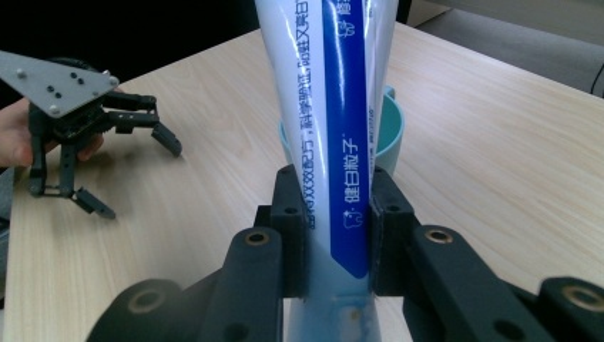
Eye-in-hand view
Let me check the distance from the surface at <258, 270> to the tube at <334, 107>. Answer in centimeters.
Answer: Around 4.5 centimeters, point to point.
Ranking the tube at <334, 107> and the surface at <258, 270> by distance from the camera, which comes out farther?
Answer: It's the tube at <334, 107>.
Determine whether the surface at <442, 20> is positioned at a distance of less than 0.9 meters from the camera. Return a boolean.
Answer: False
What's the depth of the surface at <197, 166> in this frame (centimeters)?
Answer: Its depth is about 35.0 centimeters.
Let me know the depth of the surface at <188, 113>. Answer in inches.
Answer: That's 16.7 inches.
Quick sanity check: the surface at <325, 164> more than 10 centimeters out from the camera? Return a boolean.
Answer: False
